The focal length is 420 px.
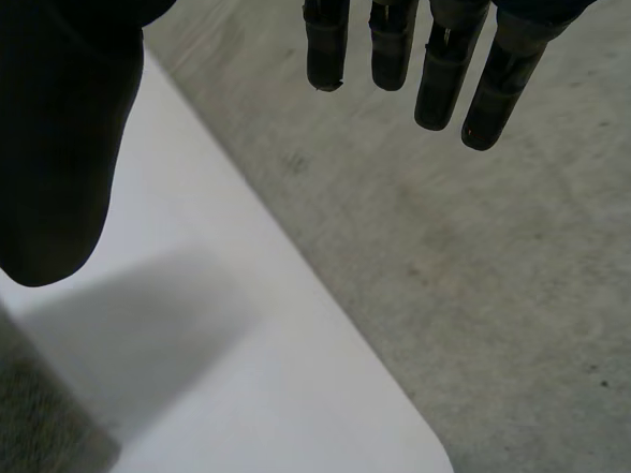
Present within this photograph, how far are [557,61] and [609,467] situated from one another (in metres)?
0.482

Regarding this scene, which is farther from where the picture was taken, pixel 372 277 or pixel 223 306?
pixel 372 277

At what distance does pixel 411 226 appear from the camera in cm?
52.4

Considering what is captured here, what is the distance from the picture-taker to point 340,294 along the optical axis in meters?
0.566

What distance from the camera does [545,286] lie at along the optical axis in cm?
49.6

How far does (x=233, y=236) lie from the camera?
466 mm

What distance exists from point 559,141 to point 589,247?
0.124 metres

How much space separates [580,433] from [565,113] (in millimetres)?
384

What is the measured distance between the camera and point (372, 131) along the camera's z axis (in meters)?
0.514

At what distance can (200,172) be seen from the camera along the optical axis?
1.606 feet

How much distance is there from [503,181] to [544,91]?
0.104 m

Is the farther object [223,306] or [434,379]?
[434,379]

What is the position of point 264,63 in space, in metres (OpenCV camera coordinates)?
(-0.065, -0.220, 0.534)

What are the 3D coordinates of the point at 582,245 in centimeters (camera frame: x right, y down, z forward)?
(30.0, 1.0, 47.7)

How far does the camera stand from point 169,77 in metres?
0.571

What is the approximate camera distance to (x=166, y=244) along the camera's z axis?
14.66 inches

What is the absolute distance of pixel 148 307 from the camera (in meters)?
0.314

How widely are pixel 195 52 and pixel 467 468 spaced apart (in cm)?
66.4

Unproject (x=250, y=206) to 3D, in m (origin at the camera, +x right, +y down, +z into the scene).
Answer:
(-0.082, -0.038, 0.535)
